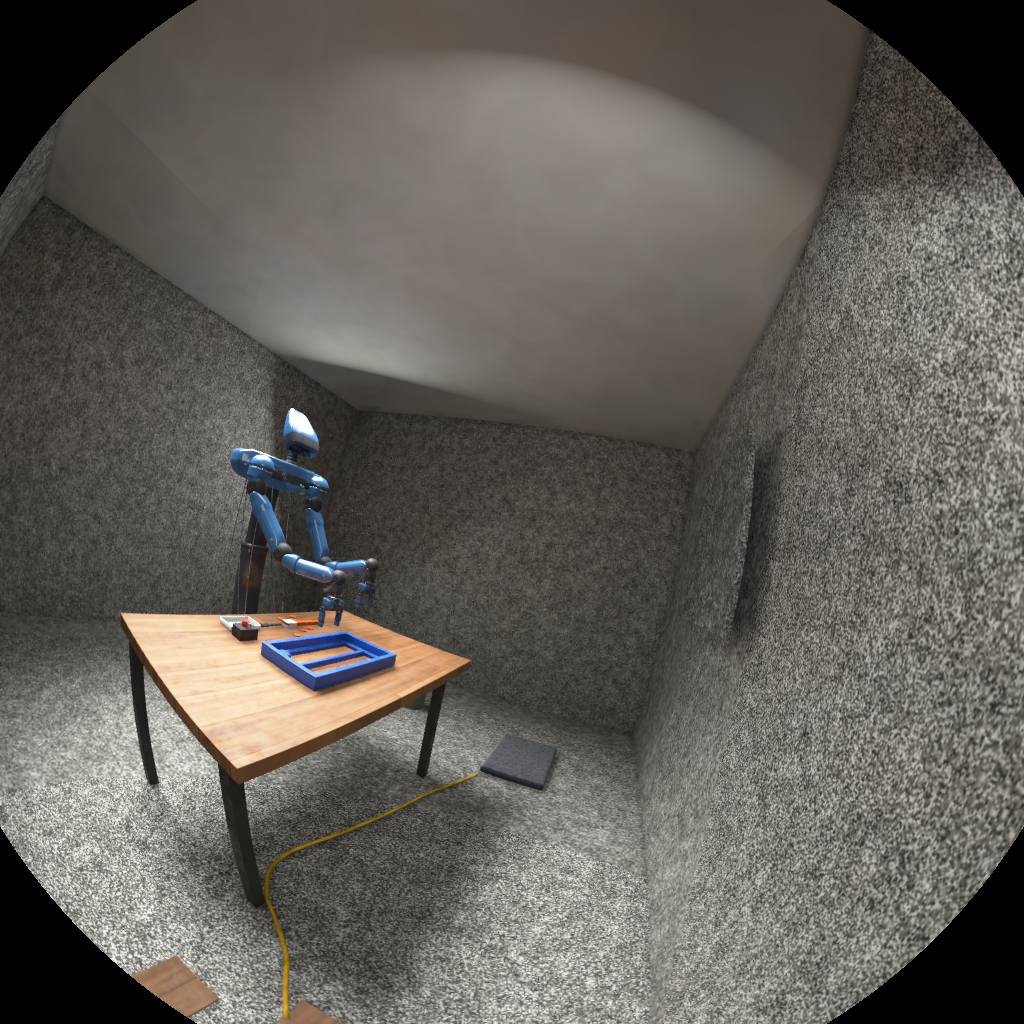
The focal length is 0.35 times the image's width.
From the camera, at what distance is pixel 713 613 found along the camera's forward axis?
4.318ft

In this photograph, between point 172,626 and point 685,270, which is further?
point 685,270

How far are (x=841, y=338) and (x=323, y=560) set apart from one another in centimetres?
243.5

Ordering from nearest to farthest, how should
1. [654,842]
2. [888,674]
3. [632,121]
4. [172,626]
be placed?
1. [888,674]
2. [632,121]
3. [172,626]
4. [654,842]

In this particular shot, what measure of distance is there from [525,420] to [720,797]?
3.30 meters

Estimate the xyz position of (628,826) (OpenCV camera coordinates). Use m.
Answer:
(0.654, 1.765, 1.417)

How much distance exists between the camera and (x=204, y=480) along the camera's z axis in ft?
7.78

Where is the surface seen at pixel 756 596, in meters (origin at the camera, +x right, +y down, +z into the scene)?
(0.963, 0.333, 1.176)

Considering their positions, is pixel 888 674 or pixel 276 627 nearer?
pixel 888 674

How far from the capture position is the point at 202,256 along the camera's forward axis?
1.31 metres

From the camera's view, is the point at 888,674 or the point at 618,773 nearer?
the point at 888,674

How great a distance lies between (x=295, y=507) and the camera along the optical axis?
138.67 inches

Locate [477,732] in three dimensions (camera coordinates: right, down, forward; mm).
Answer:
(-262, 1672, 2391)

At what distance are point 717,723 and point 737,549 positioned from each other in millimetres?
732

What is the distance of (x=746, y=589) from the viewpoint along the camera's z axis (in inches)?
51.15

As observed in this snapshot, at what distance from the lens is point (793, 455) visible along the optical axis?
1.03m

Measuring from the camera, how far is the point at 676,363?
189.5cm

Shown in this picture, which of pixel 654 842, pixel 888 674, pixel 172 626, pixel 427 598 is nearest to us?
pixel 888 674

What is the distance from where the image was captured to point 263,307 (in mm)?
1987

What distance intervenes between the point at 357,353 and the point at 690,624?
325.9 cm

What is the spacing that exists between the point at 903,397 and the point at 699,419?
2183mm

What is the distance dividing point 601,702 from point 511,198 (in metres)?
3.60

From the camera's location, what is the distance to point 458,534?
355.6 centimetres
